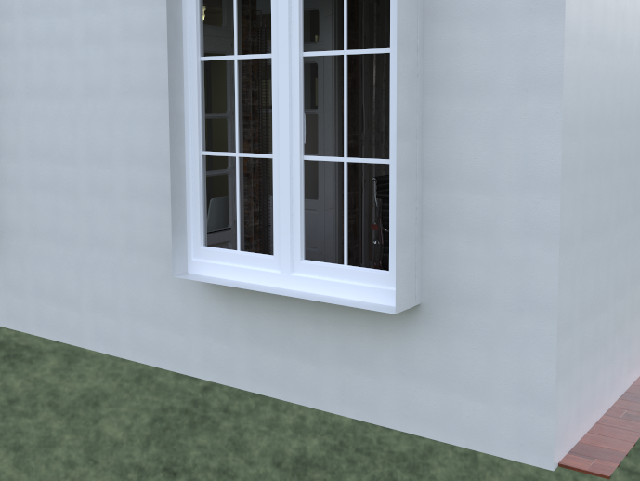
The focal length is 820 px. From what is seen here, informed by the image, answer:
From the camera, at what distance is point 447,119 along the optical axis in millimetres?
3979

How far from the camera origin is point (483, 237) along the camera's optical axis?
3.96 m

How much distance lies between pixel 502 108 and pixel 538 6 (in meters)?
0.48

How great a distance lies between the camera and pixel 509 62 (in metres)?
3.76

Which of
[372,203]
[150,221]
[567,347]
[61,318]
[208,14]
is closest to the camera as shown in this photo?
[567,347]

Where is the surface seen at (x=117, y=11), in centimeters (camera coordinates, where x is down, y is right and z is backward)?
(-147, -130, -519)

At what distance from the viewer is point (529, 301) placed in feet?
12.7

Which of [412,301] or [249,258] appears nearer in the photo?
[412,301]

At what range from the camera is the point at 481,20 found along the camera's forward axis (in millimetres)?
3804

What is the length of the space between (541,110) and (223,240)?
10.5 ft

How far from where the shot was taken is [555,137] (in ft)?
12.1

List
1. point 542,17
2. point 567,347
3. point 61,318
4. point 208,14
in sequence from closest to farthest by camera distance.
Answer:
point 542,17 < point 567,347 < point 61,318 < point 208,14

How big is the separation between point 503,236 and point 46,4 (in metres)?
3.61

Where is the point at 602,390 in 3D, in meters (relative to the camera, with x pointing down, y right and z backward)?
(0.80, 1.52, -4.52)

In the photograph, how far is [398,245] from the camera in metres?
3.97

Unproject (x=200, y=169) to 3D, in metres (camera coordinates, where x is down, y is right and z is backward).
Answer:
(-0.41, -0.70, -4.81)

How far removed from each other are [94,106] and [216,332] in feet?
5.70

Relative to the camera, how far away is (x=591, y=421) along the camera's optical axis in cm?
439

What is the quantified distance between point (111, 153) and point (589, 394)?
3263 millimetres

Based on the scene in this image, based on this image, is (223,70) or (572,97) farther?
(223,70)

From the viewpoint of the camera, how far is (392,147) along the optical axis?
4036 millimetres

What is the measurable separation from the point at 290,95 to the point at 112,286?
6.72 ft

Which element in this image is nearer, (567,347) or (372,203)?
(567,347)
